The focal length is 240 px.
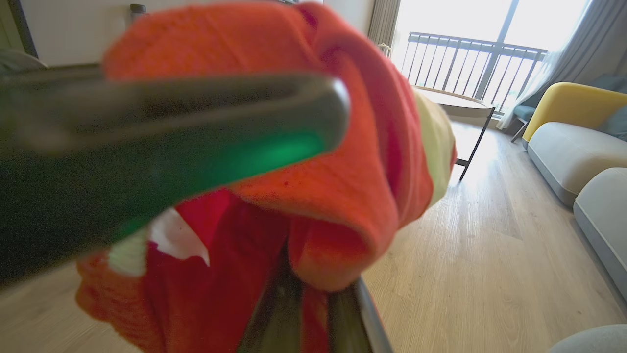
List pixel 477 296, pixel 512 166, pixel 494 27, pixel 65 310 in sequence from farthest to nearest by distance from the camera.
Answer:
1. pixel 494 27
2. pixel 512 166
3. pixel 477 296
4. pixel 65 310

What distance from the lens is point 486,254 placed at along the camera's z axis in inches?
34.67

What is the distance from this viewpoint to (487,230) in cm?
100.9

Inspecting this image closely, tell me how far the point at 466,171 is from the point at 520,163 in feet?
2.01

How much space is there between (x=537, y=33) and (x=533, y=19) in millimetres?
146

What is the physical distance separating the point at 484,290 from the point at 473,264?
112 millimetres

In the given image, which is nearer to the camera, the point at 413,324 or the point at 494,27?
the point at 413,324

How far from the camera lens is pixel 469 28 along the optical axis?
2674mm

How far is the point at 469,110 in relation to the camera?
1.09 meters

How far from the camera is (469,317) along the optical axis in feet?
2.15

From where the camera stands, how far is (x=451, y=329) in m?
0.62

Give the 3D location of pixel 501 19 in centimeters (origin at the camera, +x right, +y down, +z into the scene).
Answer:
(203.4, -167.8, 249.9)

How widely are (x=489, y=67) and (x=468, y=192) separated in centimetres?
229.4

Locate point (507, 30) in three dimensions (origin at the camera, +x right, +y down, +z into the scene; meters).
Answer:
(2.105, -1.564, 2.504)

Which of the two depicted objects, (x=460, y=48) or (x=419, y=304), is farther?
(x=460, y=48)

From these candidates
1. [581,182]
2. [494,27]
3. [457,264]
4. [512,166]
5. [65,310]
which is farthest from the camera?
[494,27]

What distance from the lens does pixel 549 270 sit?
833mm

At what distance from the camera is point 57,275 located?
639mm

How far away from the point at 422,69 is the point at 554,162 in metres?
2.10

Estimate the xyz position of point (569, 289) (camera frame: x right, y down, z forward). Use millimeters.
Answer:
(861, 385, 759)

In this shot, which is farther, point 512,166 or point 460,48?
point 460,48

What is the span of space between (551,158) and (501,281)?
121.3 cm

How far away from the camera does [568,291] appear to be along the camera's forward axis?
0.76m
